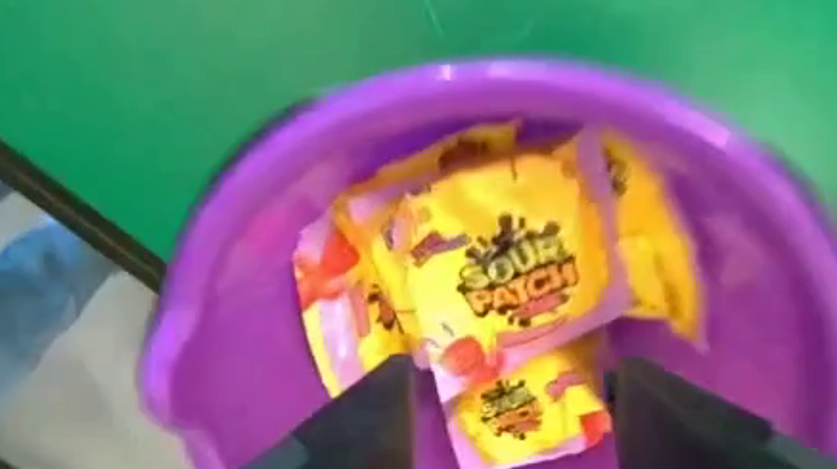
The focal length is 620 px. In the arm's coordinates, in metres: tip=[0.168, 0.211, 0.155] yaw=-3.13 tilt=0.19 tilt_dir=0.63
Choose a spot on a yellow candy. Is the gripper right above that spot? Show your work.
Yellow candy: pixel (497, 311)
Going straight down, the gripper lands at: (545, 192)
Offset right in the image ≈ -0.013 m
Offset up in the image ≈ -0.039 m
Image right, in the arm's axes = (cos(yaw), sin(yaw)) = (cos(-3.13), sin(-3.13)) = (-1.000, -0.012)
Image up, in the arm's axes = (-sin(yaw), cos(yaw)) = (0.012, -1.000)
Move = offset right * image right + offset up * image up = -0.013 * (-1.000, -0.012) + (-0.039) * (0.012, -1.000) = (0.013, 0.039) m
New position = tip + move = (0.168, 0.211) + (0.013, 0.039) = (0.181, 0.250) m
Length of the move = sqrt(0.013^2 + 0.039^2) = 0.041 m
Lined up (within 0.02 m)? 0.041 >= 0.02, so no
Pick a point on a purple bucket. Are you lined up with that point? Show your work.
Purple bucket: pixel (797, 291)
Going straight down, the gripper lands at: (545, 192)
Offset right in the image ≈ 0.057 m
Offset up in the image ≈ 0.001 m
Image right, in the arm's axes = (cos(yaw), sin(yaw)) = (cos(-3.13), sin(-3.13)) = (-1.000, -0.012)
Image up, in the arm's axes = (-sin(yaw), cos(yaw)) = (0.012, -1.000)
Move = offset right * image right + offset up * image up = 0.057 * (-1.000, -0.012) + 0.001 * (0.012, -1.000) = (-0.057, -0.002) m
New position = tip + move = (0.168, 0.211) + (-0.057, -0.002) = (0.111, 0.209) m
Length of the move = sqrt((-0.057)^2 + (-0.002)^2) = 0.057 m
Lined up (within 0.02 m)? 0.057 >= 0.02, so no
